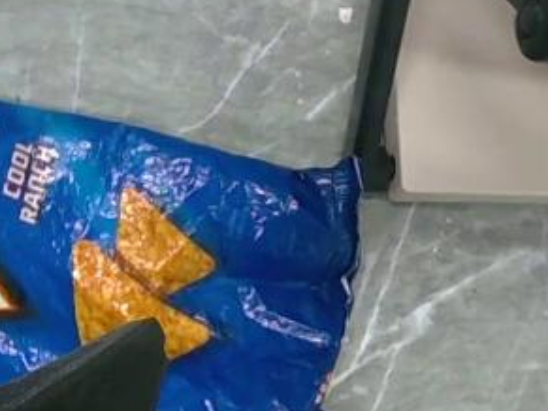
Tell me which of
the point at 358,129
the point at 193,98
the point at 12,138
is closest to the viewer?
the point at 12,138

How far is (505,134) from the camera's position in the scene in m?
0.419

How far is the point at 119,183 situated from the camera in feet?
1.209

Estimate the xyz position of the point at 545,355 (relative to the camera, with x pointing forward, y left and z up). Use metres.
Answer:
(0.428, -0.165, -0.091)

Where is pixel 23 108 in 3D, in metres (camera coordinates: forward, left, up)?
(0.372, 0.115, 0.045)

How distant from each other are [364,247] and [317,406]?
0.314 ft

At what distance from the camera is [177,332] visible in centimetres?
36.9

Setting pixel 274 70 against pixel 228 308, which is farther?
pixel 274 70

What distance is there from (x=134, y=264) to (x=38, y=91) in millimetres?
108

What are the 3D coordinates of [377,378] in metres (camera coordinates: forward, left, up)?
(0.407, -0.058, -0.097)

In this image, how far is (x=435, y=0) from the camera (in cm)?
42.6

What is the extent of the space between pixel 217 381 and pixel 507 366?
18.0 centimetres

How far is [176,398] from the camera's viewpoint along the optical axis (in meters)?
0.343

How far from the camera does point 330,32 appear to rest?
0.438 metres

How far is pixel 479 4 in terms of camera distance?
0.431 m

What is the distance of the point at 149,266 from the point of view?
0.365m

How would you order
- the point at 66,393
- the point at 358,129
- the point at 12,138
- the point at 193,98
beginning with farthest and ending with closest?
the point at 193,98 > the point at 358,129 > the point at 12,138 > the point at 66,393

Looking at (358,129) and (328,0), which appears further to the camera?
(328,0)

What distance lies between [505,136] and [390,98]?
7.2cm

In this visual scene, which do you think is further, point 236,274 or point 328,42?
point 328,42

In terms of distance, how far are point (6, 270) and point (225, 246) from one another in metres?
0.097

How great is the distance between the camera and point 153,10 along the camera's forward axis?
0.421 metres

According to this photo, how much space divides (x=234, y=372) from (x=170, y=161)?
0.349 feet
